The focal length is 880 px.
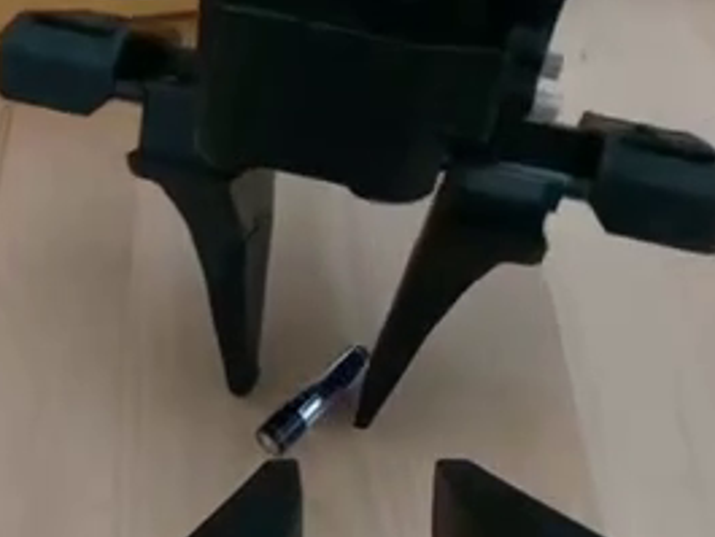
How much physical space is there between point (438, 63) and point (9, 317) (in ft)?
0.55

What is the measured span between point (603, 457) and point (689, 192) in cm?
9.9

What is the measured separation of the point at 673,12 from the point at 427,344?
0.718ft

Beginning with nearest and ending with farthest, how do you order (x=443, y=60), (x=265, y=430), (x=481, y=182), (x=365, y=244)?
(x=443, y=60), (x=481, y=182), (x=265, y=430), (x=365, y=244)

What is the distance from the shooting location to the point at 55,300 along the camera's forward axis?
0.27 metres

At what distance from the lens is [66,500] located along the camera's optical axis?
0.760 ft

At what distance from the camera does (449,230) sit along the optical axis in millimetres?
215

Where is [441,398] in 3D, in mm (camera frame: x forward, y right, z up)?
(271, 25, -40)

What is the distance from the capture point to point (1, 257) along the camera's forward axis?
27.5 cm

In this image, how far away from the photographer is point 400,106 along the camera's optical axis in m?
0.16

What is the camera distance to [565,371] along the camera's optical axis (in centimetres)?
28.5

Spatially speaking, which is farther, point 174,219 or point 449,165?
point 174,219

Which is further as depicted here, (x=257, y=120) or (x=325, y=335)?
(x=325, y=335)

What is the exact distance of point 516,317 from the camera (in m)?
0.29

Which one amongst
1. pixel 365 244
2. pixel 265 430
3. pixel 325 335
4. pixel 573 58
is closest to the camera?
pixel 265 430

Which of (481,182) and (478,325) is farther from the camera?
(478,325)

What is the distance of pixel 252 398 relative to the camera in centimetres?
26.0

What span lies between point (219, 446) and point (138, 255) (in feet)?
0.24

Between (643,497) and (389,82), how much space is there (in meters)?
0.16

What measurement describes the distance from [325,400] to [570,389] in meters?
0.08

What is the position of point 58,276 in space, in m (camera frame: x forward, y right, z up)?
(0.274, -0.096, -0.003)

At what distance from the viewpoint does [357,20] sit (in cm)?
15.9

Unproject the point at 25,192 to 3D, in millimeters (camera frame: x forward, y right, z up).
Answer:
(292, -112, 26)
